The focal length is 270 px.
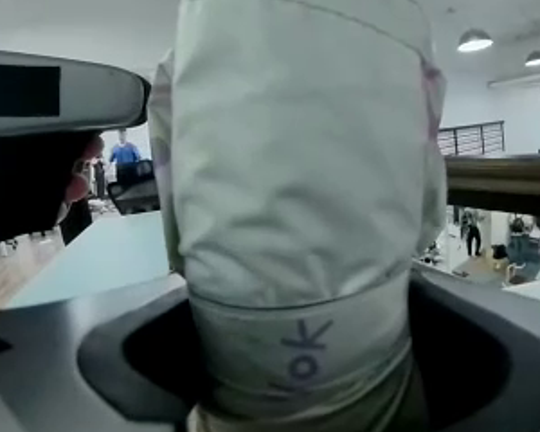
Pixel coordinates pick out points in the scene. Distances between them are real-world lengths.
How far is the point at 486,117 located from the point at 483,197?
25.463 ft

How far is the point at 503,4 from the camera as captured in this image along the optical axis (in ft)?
8.885

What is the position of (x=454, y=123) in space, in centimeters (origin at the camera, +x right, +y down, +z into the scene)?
(439.1, -201.0, 530.9)

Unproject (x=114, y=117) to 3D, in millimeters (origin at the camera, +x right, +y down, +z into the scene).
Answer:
(-66, -37, 102)

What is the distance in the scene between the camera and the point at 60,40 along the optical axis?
276.9 centimetres

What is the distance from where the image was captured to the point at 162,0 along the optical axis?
2.949 metres

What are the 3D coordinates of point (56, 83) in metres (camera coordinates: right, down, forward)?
(-0.083, -0.044, 0.083)

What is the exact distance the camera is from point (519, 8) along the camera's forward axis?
2.679m

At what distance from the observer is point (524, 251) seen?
225.86 inches

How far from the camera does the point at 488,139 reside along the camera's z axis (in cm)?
564.4

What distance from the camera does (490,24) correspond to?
3.354 meters

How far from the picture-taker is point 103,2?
2.699 m

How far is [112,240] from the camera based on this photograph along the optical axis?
4.047 ft
